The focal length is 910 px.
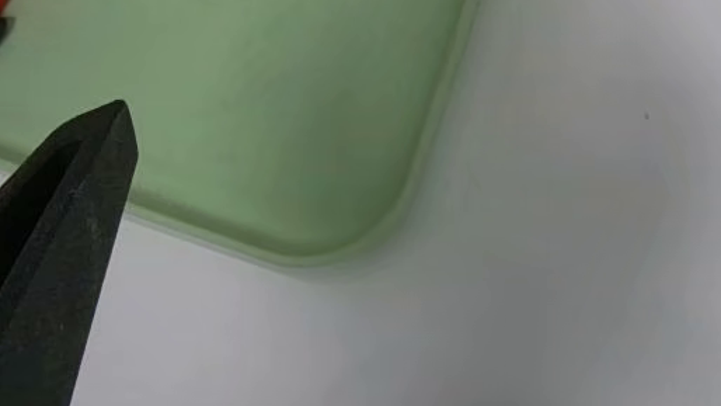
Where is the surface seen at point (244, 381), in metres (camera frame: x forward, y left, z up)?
(0.277, 0.034, -0.053)

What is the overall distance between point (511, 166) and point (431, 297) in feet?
0.15

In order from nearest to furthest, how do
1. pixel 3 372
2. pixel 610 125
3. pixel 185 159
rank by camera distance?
pixel 3 372 < pixel 610 125 < pixel 185 159

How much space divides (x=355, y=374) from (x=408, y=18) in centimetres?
10.8

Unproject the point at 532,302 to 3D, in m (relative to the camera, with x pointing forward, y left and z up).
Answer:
(0.256, -0.049, -0.028)

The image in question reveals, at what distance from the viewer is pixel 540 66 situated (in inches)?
10.46

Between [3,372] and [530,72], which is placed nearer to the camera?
[3,372]

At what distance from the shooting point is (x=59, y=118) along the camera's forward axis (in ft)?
1.01

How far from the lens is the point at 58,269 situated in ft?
0.32

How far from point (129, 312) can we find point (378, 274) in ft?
0.27

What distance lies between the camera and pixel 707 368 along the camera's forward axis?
24.0 centimetres

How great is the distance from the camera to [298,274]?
277mm

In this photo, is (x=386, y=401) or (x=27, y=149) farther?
(x=27, y=149)

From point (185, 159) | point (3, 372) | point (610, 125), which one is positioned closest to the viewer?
point (3, 372)

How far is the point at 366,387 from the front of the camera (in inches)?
10.48

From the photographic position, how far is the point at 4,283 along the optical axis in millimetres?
91

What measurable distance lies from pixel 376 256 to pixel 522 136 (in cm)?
5.5

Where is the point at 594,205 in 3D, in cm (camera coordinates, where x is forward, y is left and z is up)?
(25.5, -6.6, -0.1)

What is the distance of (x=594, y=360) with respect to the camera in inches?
9.80

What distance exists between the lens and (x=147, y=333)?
11.35 inches

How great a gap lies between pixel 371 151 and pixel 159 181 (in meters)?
0.07

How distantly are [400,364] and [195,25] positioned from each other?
0.418ft

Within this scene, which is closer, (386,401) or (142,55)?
(386,401)
